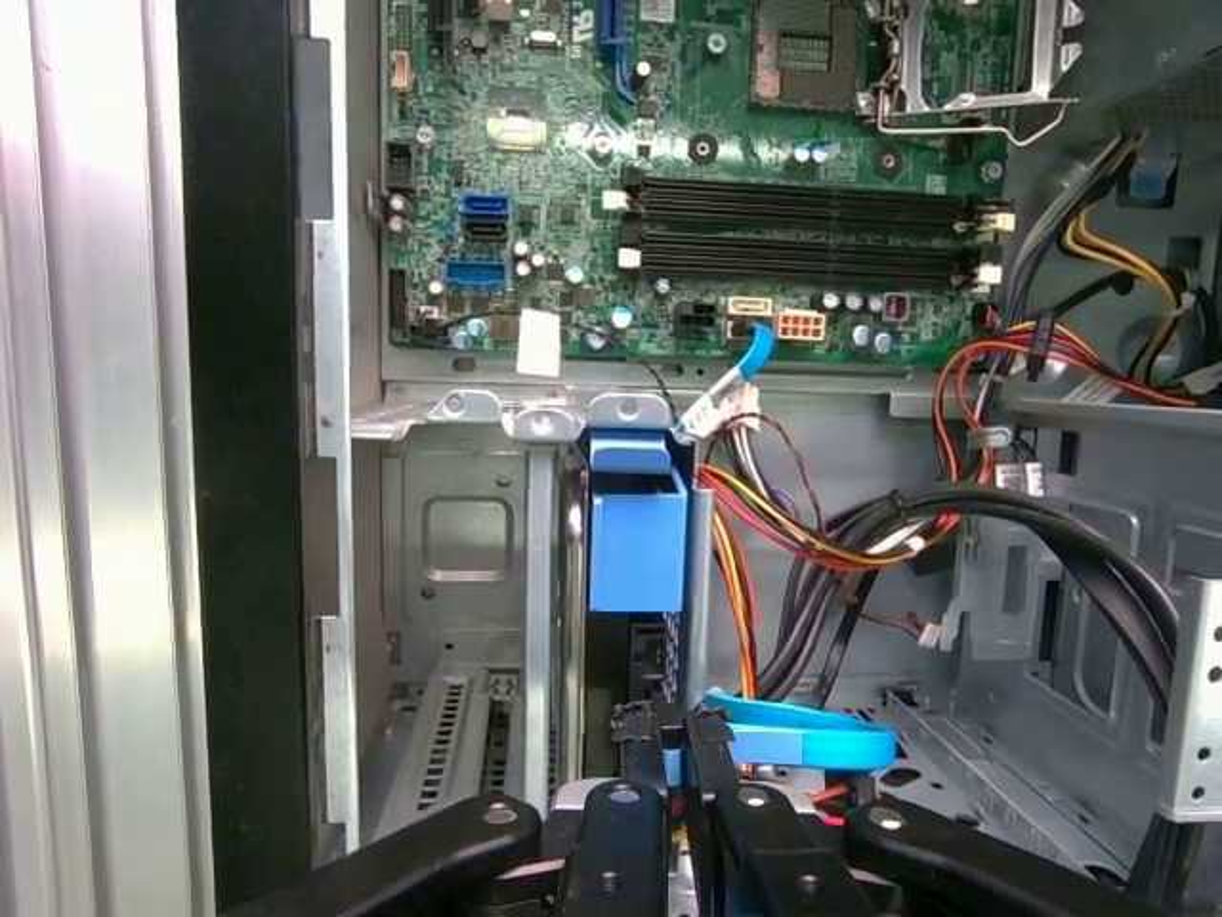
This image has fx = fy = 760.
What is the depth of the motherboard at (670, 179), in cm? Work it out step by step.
Actual size ≈ 24.6 cm
Opposite edges: (385, 174), (1001, 185)
Size in the image = √((1001 - 385)² + (185 - 174)²) = 616 px
Distance = focal length · actual size / size in the image = 760 · 24.6 / 616 = 30.4 cm
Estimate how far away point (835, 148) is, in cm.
29.9
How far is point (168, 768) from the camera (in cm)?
32.1
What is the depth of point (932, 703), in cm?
34.4
